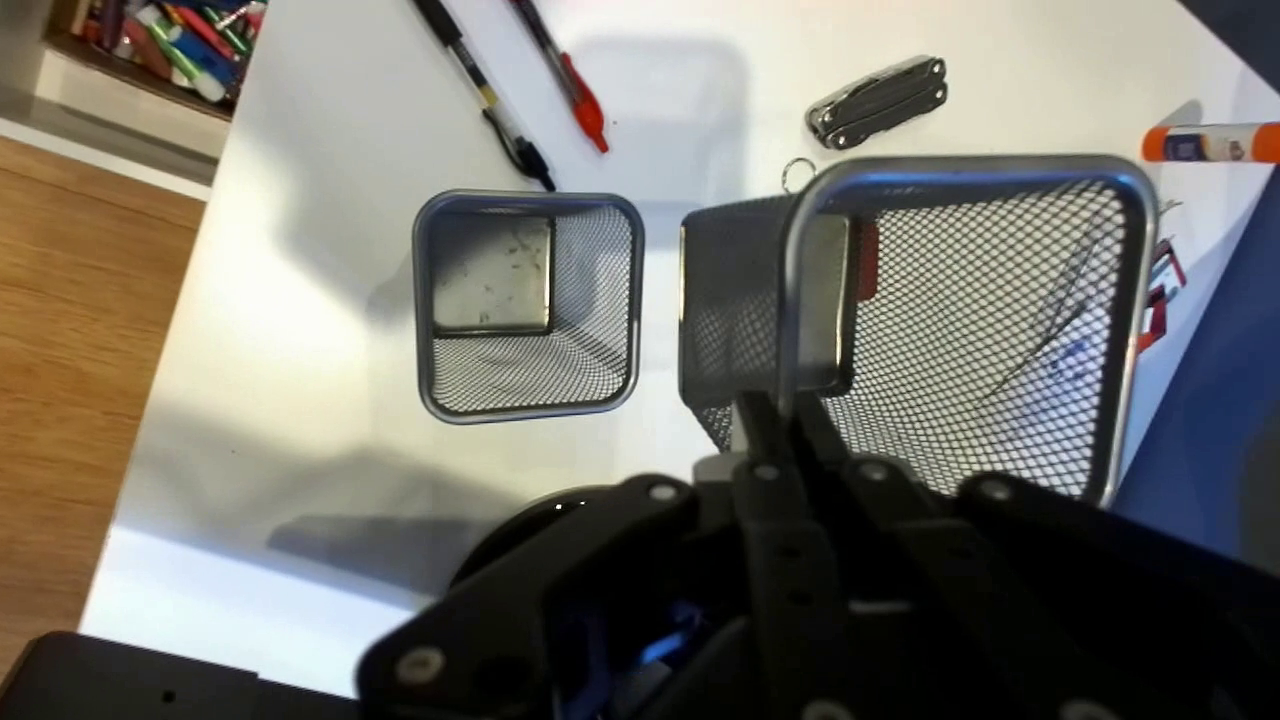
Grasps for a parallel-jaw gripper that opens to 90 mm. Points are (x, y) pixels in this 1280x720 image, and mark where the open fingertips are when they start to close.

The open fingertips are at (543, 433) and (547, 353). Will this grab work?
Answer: Yes

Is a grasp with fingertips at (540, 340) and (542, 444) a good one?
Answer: Yes

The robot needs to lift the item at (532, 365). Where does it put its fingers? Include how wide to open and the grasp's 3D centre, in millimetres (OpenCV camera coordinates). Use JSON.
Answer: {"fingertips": [[551, 276], [554, 153]], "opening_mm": 65, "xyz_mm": [-49, -79, 390]}

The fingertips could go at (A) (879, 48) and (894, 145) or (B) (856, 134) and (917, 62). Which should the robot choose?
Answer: A

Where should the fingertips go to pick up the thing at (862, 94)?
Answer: [[863, 59], [881, 145]]

